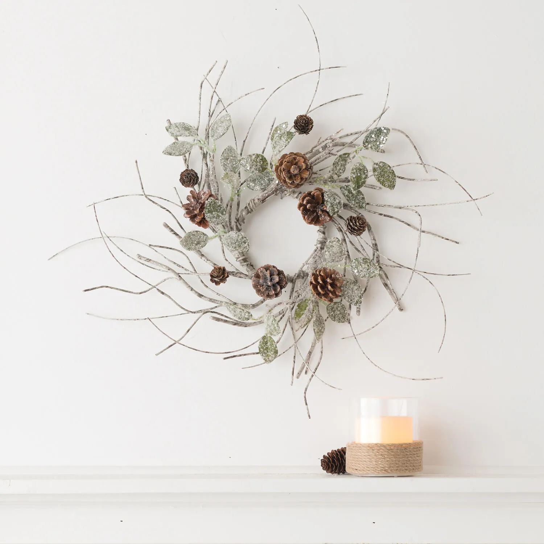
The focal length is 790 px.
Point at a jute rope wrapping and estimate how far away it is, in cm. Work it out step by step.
Location: (384, 458)
Endpoints: (345, 460), (423, 458)
Span in pixels = √((423 − 345)² + (460 − 458)²) = 78 px
Physical span ≈ 9.9 cm
Depth = focal length × physical span ÷ span in pixels = 790 × 9.9 ÷ 78 = 100.3 cm
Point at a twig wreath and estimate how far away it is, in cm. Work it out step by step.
Location: (318, 207)
Endpoints: (90, 289), (481, 197)
Span in pixels = √((481 − 90)² + (289 − 197)²) = 402 px
Physical span ≈ 56.3 cm
Depth = focal length × physical span ÷ span in pixels = 790 × 56.3 ÷ 402 = 110.6 cm
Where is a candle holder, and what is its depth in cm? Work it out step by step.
Location: (384, 437)
Endpoints: (383, 475), (385, 397)
Span in pixels = √((385 − 383)² + (475 − 397)²) = 78 px
Physical span ≈ 10.2 cm
Depth = focal length × physical span ÷ span in pixels = 790 × 10.2 ÷ 78 = 103.3 cm
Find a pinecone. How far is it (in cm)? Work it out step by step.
Location: (197, 207)
Endpoints: (196, 225), (198, 191)
Span in pixels = √((198 − 196)² + (225 − 191)²) = 34 px
Physical span ≈ 4.8 cm
Depth = focal length × physical span ÷ span in pixels = 790 × 4.8 ÷ 34 = 111.5 cm
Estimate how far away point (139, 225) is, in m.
1.150
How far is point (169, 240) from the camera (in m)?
1.145
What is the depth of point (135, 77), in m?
1.169
